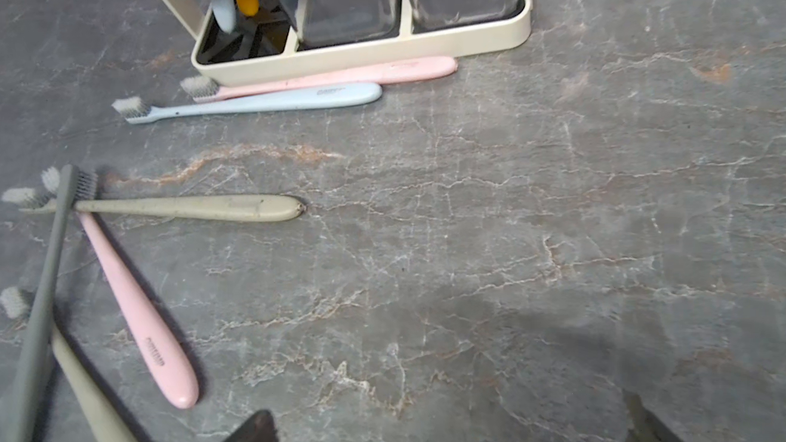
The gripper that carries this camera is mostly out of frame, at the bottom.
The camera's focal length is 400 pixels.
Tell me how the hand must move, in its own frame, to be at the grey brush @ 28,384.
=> Left 209 millimeters, down 74 millimeters and forward 77 millimeters.
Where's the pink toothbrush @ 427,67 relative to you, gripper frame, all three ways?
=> Left 15 millimeters, up 49 millimeters and forward 200 millimeters.
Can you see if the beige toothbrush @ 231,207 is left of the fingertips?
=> Yep.
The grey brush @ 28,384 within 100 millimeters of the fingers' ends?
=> Nope.
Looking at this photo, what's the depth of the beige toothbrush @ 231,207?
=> 229 millimeters.
